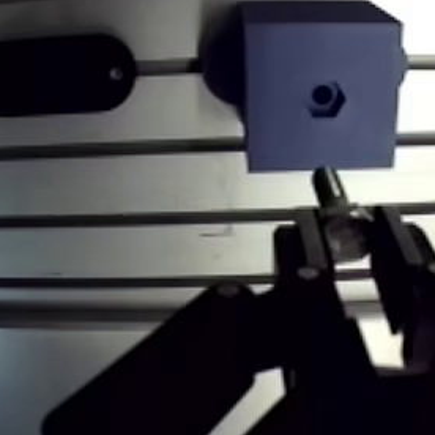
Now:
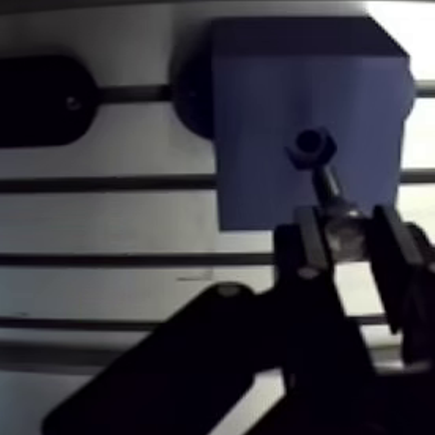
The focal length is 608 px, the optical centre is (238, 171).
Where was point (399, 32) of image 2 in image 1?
[395, 12]
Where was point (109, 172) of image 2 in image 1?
[143, 137]
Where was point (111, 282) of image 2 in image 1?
[140, 241]
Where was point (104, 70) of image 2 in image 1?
[142, 46]
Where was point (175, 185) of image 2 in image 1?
[201, 149]
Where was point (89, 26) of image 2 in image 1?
[129, 8]
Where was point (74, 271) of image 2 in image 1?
[107, 231]
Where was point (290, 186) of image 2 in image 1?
[308, 134]
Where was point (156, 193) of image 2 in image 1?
[184, 156]
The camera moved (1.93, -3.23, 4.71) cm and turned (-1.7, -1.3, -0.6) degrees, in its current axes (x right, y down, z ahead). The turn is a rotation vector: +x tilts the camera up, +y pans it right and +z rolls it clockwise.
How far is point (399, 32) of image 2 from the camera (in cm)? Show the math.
Same point in image 1: (395, 12)
Lens distortion: too large to triangulate
Depth by eye ~ 28.3 cm
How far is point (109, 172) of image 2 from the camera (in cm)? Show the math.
Same point in image 1: (143, 137)
Lens distortion: small
With the camera's turn undone = (143, 137) rotated by (1.7, 1.3, 0.6) degrees = (157, 118)
Parallax in y = 118 - 172 = -54 px
Pixels from centre = 118 - 171 = -53 px
Depth = (focal length * move down - pixels from centre * move ahead) / parallax = (608 * (-3.23) - (-53) * 4.71) / (-54) = (-1963.84 - (-249.63)) / (-54) = -1714.21 / (-54) = 31.7 cm
